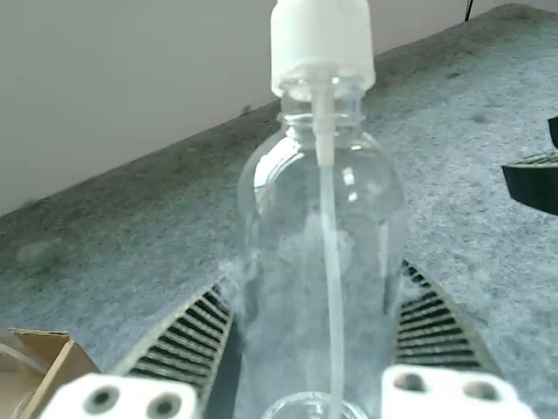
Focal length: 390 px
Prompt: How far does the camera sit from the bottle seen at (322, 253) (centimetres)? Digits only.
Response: 9.7

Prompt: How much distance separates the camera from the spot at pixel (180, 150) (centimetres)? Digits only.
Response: 46.6

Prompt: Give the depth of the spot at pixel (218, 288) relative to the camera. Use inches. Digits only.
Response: 4.6

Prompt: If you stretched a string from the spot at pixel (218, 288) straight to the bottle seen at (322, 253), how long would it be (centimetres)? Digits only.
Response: 3.7

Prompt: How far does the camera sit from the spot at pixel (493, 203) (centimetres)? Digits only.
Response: 30.3

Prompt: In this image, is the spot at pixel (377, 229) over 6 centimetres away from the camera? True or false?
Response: true

